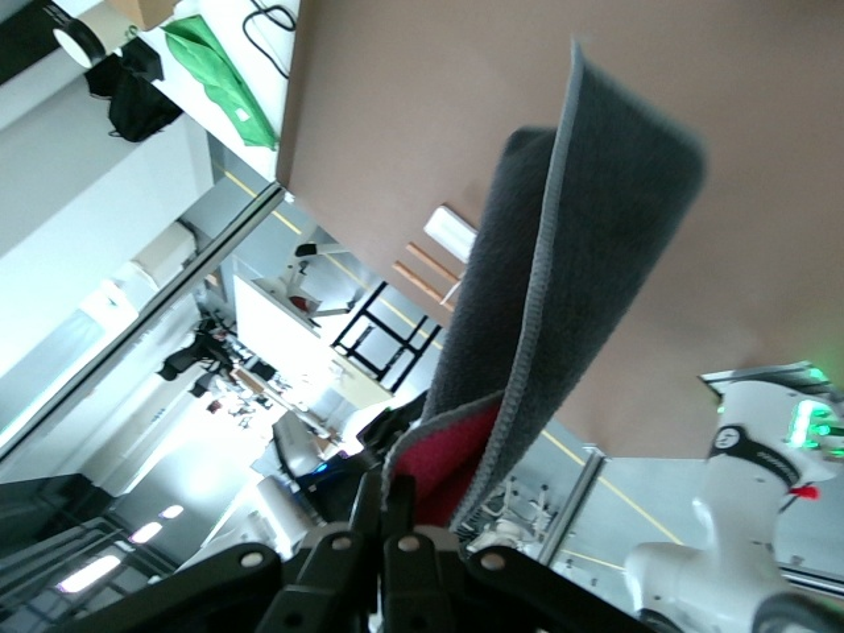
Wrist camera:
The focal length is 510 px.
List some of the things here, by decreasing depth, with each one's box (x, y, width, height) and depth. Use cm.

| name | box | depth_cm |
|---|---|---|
| white table | [55, 0, 244, 182] | 124.5 |
| green bag | [164, 16, 113, 133] | 101.1 |

